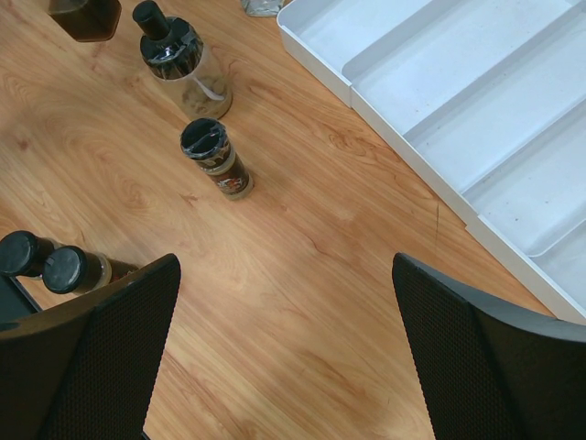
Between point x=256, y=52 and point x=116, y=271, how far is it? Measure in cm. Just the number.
31.2
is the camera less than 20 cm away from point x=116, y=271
no
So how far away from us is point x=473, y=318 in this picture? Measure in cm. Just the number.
8.7
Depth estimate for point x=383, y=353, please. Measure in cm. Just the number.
32.9
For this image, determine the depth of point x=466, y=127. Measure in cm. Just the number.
37.2
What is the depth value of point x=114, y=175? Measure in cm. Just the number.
43.5
